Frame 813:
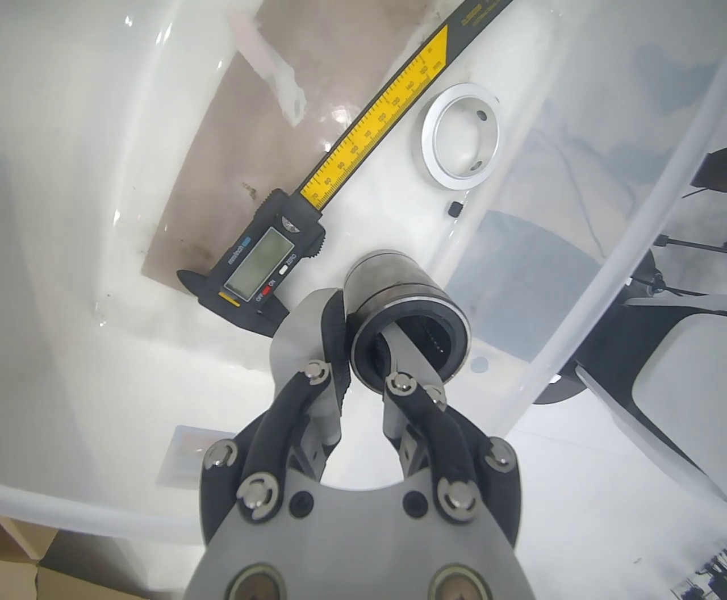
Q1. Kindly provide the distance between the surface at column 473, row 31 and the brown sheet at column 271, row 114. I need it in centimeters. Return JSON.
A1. {"estimate_cm": 10.8}

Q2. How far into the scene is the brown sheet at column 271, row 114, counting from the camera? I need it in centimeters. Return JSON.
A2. {"estimate_cm": 12.8}

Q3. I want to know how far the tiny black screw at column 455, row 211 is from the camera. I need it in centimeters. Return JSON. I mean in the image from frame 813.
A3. {"estimate_cm": 16.5}

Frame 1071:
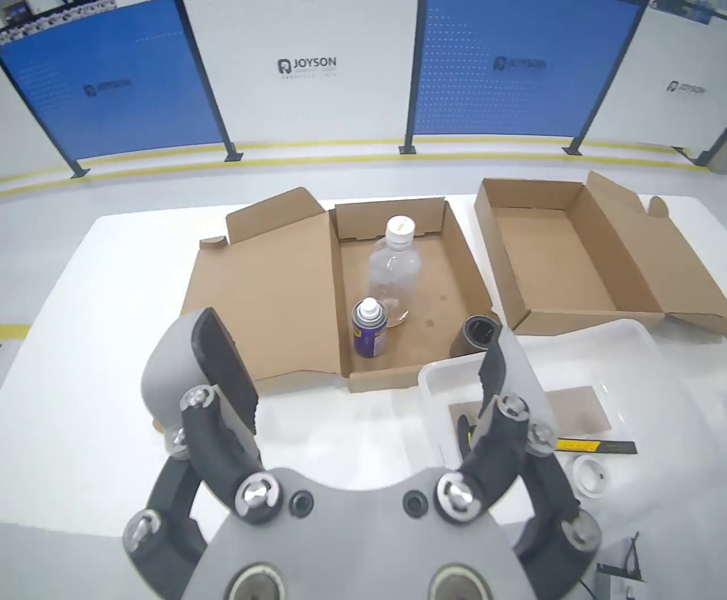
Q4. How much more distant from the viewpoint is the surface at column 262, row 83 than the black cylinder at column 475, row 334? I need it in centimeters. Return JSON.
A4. {"estimate_cm": 152.8}

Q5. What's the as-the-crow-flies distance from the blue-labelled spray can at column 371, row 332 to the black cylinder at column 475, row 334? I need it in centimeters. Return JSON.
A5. {"estimate_cm": 13.7}

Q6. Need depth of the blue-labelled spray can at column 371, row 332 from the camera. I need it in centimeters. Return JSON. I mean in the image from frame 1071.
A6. {"estimate_cm": 33.8}

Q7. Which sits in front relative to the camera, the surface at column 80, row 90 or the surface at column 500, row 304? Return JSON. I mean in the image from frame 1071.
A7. {"estimate": "surface at column 500, row 304"}

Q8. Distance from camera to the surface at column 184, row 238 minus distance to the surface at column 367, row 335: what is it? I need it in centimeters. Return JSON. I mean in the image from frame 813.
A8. {"estimate_cm": 2.7}

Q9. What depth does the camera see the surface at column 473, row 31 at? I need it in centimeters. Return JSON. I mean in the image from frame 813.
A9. {"estimate_cm": 12.5}

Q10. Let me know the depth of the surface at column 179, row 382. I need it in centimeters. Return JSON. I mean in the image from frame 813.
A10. {"estimate_cm": 17.6}

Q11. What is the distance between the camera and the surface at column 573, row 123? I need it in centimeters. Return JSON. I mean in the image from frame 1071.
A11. {"estimate_cm": 210.5}

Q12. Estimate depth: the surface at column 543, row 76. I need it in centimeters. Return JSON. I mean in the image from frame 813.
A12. {"estimate_cm": 14.4}

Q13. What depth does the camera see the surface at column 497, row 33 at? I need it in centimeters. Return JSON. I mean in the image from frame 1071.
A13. {"estimate_cm": 164.0}

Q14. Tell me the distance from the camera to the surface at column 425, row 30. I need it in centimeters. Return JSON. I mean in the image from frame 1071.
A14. {"estimate_cm": 164.9}

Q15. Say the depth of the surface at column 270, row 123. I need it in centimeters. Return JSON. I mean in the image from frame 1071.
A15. {"estimate_cm": 211.2}

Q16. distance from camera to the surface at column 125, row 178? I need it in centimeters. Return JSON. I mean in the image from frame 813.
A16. {"estimate_cm": 12.6}

